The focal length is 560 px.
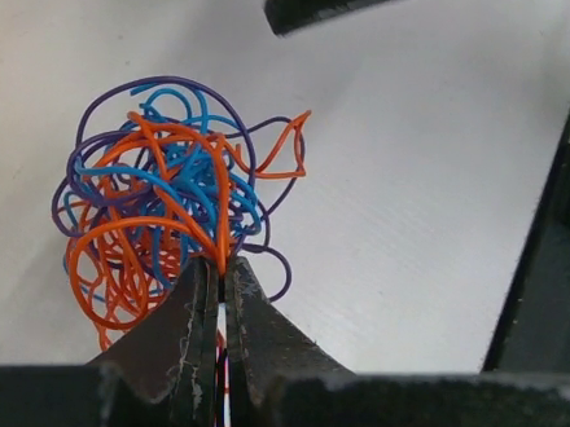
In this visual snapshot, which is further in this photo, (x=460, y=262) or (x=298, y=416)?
(x=460, y=262)

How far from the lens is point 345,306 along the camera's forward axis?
0.31 metres

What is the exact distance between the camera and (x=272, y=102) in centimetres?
33.1

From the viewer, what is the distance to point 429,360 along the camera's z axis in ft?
1.06

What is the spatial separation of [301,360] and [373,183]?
0.27m

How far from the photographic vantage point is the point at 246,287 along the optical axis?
11.7cm

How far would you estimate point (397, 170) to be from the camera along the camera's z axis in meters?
0.35

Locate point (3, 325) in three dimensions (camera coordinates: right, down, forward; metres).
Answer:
(-0.131, 0.052, 0.249)

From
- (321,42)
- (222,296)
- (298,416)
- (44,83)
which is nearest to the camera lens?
(298,416)

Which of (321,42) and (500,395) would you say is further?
(321,42)

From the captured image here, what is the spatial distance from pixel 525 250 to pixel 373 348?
13.0cm

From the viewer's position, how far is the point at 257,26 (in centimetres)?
34.1

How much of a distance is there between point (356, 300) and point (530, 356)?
0.376 ft

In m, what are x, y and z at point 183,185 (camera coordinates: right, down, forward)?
(-0.032, -0.009, 0.172)

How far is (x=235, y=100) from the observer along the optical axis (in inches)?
12.69

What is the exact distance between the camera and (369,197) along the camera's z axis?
33.7 cm

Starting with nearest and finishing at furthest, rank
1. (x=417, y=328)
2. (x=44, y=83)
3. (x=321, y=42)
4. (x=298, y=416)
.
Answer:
(x=298, y=416) < (x=44, y=83) < (x=417, y=328) < (x=321, y=42)

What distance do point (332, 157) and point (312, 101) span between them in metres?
0.04

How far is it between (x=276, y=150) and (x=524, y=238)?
17.5 cm

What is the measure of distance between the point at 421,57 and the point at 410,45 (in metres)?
0.01

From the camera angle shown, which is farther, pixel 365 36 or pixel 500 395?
pixel 365 36

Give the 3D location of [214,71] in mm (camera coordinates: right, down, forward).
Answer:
(-42, -83, 323)

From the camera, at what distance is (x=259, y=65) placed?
334mm
